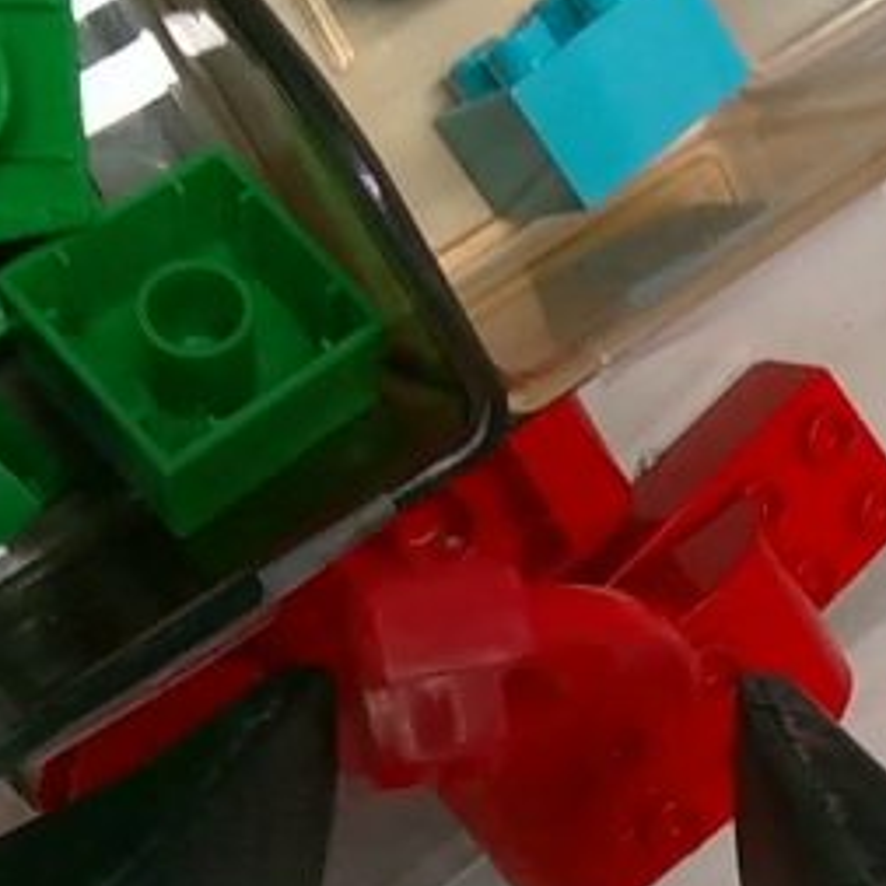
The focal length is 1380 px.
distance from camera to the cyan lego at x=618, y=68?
18.1 cm
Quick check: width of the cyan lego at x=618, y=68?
2.5 cm
